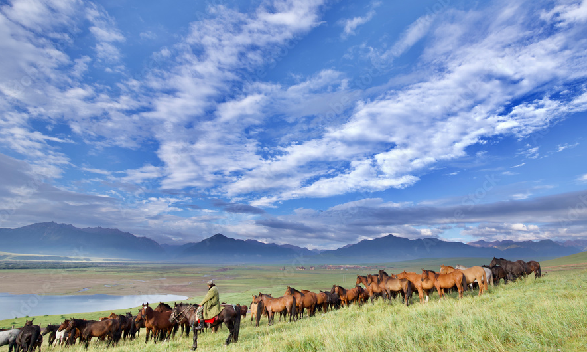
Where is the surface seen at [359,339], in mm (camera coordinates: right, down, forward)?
(1846, 4597, 7634)

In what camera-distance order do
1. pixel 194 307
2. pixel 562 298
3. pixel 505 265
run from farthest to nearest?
1. pixel 505 265
2. pixel 194 307
3. pixel 562 298

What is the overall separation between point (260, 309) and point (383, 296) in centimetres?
920

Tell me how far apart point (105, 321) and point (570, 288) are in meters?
25.7

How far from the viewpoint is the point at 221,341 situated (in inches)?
524

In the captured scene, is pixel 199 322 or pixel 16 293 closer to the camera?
pixel 199 322

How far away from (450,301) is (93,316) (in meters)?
44.3

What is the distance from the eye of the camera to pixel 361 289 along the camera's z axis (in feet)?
75.0

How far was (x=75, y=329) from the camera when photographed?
17656 mm

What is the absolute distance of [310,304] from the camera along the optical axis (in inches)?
783

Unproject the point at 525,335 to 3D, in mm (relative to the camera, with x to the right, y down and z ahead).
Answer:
(5276, 3634, 6095)

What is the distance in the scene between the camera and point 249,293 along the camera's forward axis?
55.5 m

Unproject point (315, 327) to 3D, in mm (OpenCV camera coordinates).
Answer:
(929, 6295, 11389)

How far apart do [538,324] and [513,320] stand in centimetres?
68

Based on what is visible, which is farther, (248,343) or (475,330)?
(248,343)

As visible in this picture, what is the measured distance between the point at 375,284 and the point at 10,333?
74.3 feet

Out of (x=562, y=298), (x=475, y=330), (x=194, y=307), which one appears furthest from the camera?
(x=194, y=307)

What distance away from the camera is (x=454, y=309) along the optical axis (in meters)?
10.5

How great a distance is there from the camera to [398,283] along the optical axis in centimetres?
1791

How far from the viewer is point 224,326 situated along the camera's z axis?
21.2 metres

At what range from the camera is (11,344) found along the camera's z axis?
1562cm

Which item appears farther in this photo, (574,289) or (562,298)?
(574,289)

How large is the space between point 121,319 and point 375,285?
17.5m
